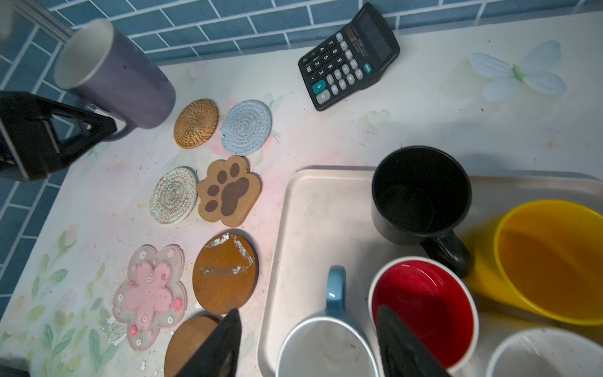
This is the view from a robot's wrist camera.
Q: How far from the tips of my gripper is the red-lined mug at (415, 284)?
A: 209 mm
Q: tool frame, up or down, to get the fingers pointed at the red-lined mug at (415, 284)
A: down
